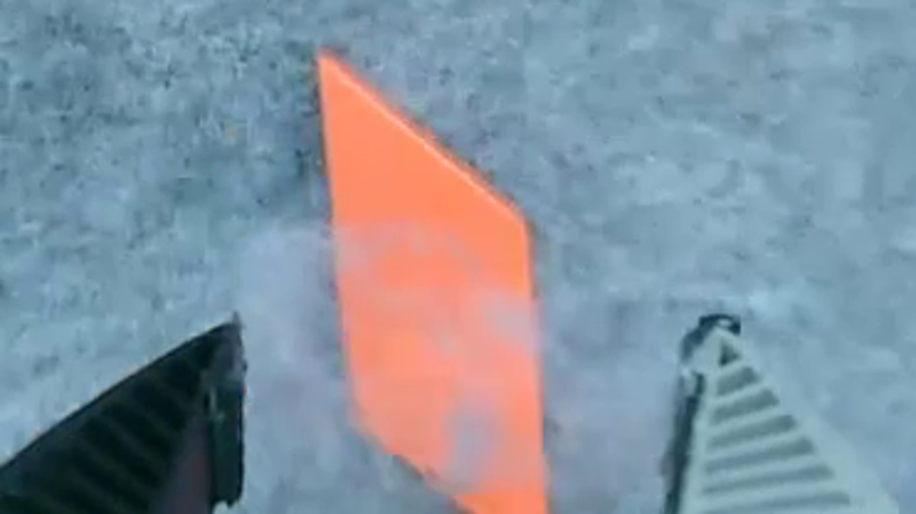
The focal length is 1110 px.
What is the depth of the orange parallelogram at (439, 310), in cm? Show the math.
Actual size ≈ 2.7 cm
Edge pixels: (341, 320), (538, 301)
Size in pixels = √((538 - 341)² + (320 - 301)²) = 198 px
Distance = focal length × actual size / size in pixels = 1110 × 2.7 / 198 = 15.1 cm
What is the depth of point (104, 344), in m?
0.159
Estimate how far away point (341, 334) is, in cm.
15.4
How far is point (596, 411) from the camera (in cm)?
15.3
